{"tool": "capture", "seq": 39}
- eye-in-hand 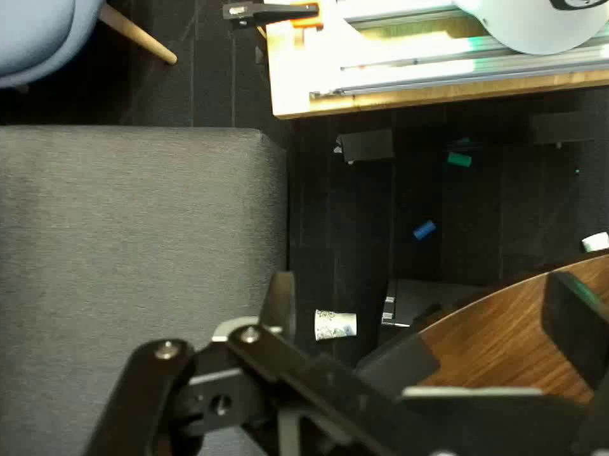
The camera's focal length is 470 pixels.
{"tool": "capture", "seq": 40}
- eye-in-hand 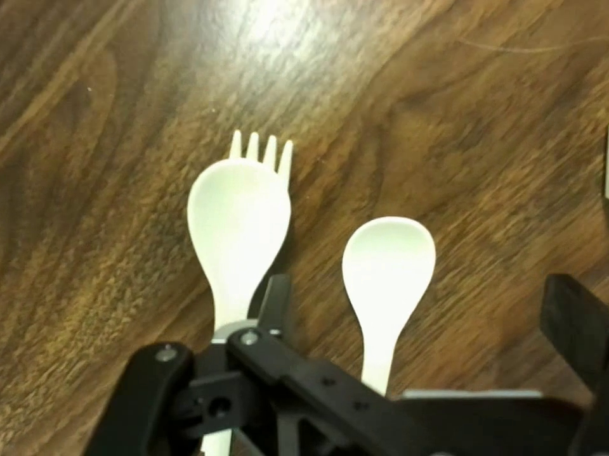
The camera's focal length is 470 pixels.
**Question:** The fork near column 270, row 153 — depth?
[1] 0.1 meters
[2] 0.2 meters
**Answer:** [2]

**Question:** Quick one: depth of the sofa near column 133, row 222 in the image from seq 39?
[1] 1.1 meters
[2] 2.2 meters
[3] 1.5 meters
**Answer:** [1]

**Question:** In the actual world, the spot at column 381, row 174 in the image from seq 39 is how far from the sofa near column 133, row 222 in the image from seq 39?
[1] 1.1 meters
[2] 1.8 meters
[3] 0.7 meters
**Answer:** [3]

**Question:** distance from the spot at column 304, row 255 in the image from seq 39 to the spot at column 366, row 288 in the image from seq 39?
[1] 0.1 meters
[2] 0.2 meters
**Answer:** [2]

